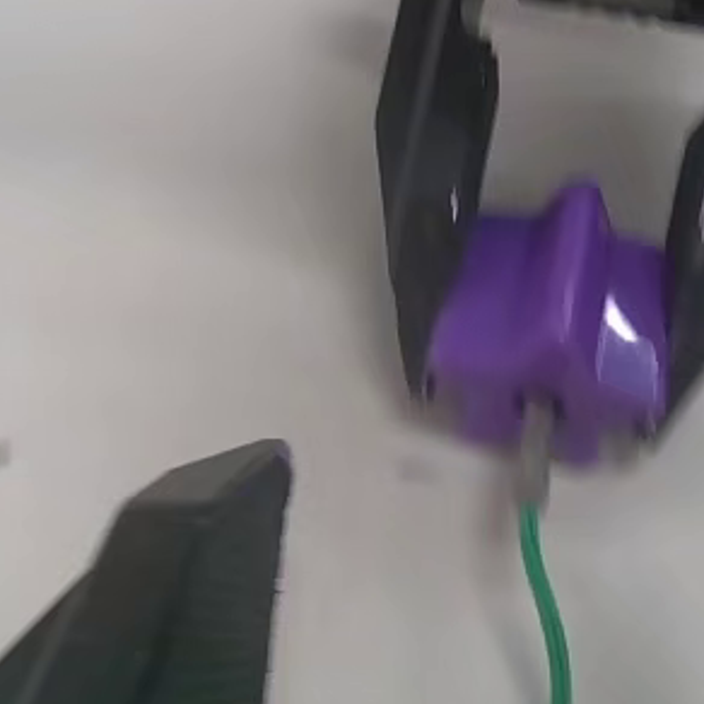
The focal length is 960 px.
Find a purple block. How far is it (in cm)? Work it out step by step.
Pixel: (553, 314)
Edge pixels: (437, 323), (664, 323)
Span in the image = 664 - 437 = 227 px
Real span ≈ 3.1 cm
Distance = focal length · real span / span in the image = 960 · 3.1 / 227 = 13.1 cm
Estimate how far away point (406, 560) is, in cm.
13.2
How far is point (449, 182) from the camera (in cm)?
13.0
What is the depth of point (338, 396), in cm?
14.4
